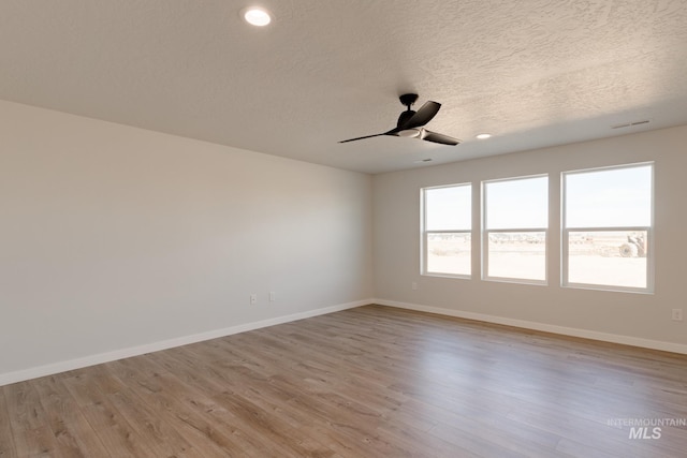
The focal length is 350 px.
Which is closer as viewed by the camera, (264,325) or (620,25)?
(620,25)

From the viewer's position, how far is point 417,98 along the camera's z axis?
2975 mm

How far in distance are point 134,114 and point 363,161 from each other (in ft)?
10.4

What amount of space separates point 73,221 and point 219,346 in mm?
2004

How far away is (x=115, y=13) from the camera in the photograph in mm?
1888

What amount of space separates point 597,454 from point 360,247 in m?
4.73

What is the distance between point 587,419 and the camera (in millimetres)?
2391

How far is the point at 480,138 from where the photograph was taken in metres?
4.28

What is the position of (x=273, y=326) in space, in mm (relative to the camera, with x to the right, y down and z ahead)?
(-1007, 1400, 4957)

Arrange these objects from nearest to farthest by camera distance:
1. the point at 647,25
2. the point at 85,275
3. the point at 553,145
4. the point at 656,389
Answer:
1. the point at 647,25
2. the point at 656,389
3. the point at 85,275
4. the point at 553,145

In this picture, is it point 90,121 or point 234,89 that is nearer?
point 234,89

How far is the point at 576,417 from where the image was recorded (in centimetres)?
242

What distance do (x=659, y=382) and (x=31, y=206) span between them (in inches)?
229

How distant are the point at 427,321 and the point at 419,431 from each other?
3.02m

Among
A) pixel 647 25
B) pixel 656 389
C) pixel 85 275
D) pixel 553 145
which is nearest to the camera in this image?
pixel 647 25

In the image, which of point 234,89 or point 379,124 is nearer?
point 234,89

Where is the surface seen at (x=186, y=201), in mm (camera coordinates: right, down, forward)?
(-1923, -341, 4230)

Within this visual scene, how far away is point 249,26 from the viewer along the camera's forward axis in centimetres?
200

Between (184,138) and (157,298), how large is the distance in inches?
75.9

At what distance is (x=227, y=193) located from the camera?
462 centimetres

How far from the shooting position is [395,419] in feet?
7.94

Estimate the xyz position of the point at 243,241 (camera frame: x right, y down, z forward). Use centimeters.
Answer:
(-138, 18, 477)

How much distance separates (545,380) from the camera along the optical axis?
120 inches
